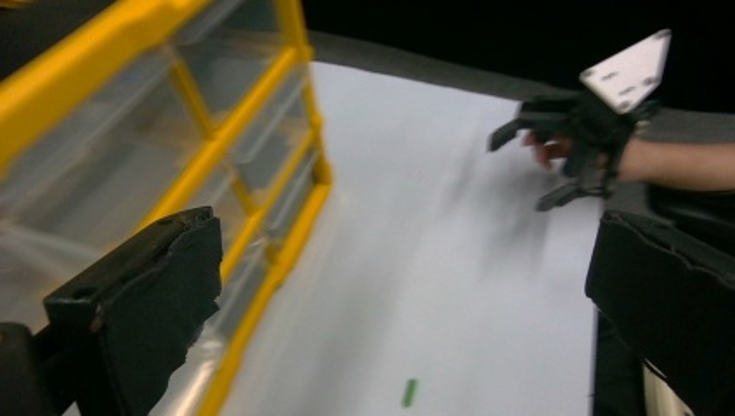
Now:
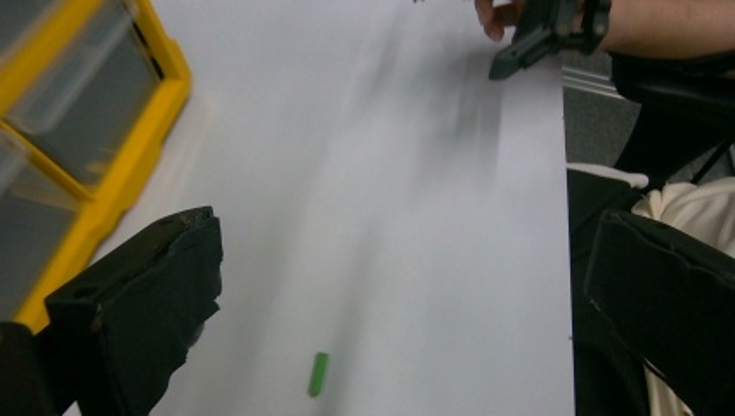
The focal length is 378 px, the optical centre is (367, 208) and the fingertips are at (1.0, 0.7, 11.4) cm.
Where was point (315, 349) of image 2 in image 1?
[409, 376]
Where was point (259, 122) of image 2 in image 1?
[374, 216]
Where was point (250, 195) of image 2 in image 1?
[367, 268]
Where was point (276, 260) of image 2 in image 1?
[383, 314]
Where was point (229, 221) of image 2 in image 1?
[353, 284]
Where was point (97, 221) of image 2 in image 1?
[278, 277]
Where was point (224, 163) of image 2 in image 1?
[351, 244]
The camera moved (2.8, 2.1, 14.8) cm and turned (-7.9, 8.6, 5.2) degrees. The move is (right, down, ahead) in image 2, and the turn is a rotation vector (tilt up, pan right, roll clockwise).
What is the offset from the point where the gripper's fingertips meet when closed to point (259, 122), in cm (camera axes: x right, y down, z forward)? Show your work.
In image 1: (374, 216)
Lens distortion: small
With the camera's turn undone = (374, 216) rotated by (7.9, -8.6, -5.2) degrees = (315, 165)
Shift in x = 315 - 259 = 56 px
Pixels from centre = 315 - 367 = -52 px
Depth = (focal length × move right - pixels from centre × move ahead) / shift = (378 × 2.8 - (-52) × 14.8) / 56 = (1058.4 - (-769.6)) / 56 = 1828 / 56 = 32.6 cm
Right of the camera = (x - centre x) × depth / focal length = (259 - 367) × 32.6 / 378 = -9.3 cm
Down from the camera = (y - centre y) × depth / focal length = (122 - 208) × 32.6 / 378 = -7.4 cm
Offset = (right, down, depth) - fingertips = (-9.3, -7.4, 32.6) - (1.0, 0.7, 11.4) = (-10.3, -8.1, 21.2) cm
Between the fingers? no
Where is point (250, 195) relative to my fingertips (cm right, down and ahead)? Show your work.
In image 1: (367, 268)
Lens distortion: small
With the camera's turn undone = (367, 268) rotated by (7.9, -8.6, -5.2) degrees = (313, 218)
Shift in x = 313 - 250 = 63 px
Pixels from centre = 313 - 367 = -54 px
Depth = (focal length × move right - pixels from centre × move ahead) / shift = (378 × 2.8 - (-54) × 14.8) / 63 = (1058.4 - (-799.2)) / 63 = 1857.6 / 63 = 29.5 cm
Right of the camera = (x - centre x) × depth / focal length = (250 - 367) × 29.5 / 378 = -9.1 cm
Down from the camera = (y - centre y) × depth / focal length = (195 - 208) × 29.5 / 378 = -1.0 cm
Offset = (right, down, depth) - fingertips = (-9.1, -1.0, 29.5) - (1.0, 0.7, 11.4) = (-10.1, -1.7, 18.1) cm
Between the fingers? no
